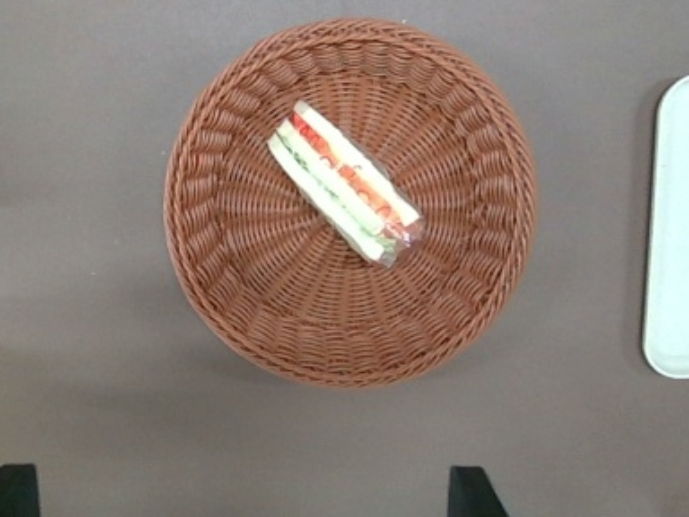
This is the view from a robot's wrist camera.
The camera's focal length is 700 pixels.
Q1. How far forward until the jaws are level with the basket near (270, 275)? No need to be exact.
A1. 44 cm

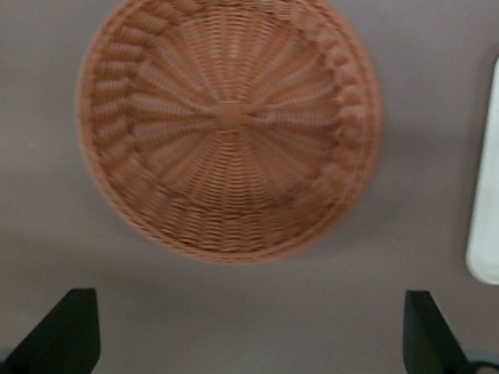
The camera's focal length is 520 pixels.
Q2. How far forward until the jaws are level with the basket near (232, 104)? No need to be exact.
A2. 38 cm

